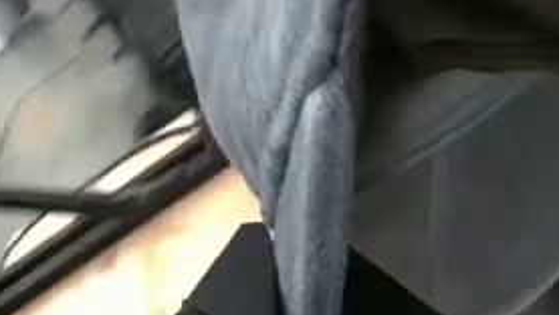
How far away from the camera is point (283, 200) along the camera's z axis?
8.0 centimetres

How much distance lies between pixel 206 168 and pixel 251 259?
0.585 m

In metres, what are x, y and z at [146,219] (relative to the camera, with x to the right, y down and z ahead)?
(-0.143, 0.065, 0.681)

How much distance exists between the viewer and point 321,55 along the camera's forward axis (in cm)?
7.2

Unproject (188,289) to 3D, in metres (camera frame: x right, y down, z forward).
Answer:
(-0.080, 0.114, 0.555)

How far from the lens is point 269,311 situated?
0.239 ft

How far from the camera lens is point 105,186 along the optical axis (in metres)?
0.771

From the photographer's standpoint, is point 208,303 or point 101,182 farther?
point 101,182

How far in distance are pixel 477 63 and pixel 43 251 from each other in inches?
27.03

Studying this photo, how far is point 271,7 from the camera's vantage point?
3.32 inches

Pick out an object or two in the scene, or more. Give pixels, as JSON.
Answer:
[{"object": "fabric", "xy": [376, 37]}]

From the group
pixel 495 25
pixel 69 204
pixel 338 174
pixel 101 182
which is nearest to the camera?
pixel 338 174

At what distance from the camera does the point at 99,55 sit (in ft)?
9.784

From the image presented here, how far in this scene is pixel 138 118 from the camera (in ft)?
9.348

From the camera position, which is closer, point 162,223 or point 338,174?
point 338,174

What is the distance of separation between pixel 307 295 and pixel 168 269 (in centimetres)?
53.7

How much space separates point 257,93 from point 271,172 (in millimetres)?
12

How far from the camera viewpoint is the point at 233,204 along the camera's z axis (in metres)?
0.612
